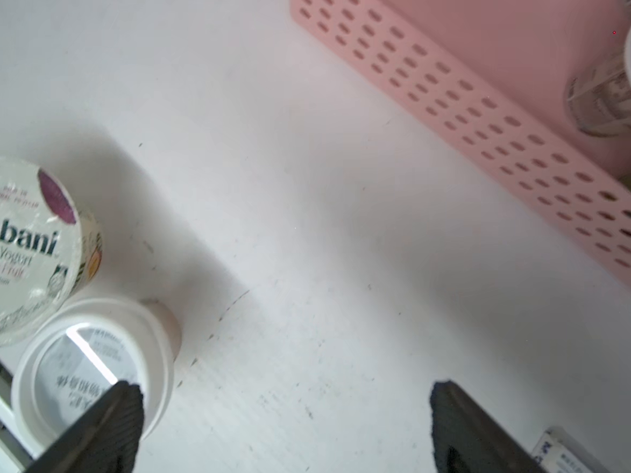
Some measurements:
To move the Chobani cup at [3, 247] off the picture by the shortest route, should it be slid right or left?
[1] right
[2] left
[2]
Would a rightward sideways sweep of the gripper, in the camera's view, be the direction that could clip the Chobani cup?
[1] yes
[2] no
[2]
